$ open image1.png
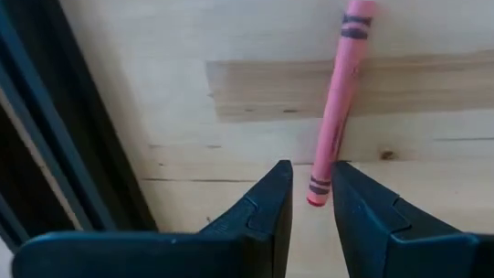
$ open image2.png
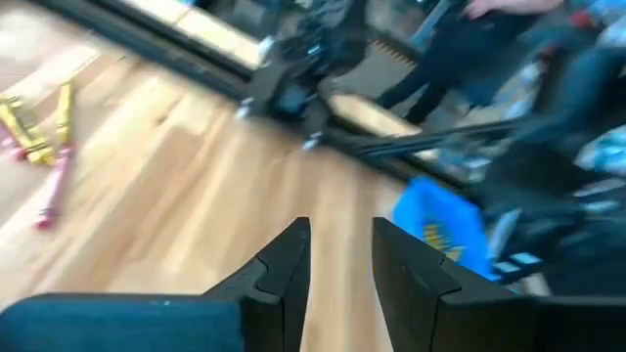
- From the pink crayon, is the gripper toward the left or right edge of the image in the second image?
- right
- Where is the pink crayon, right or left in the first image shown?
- right
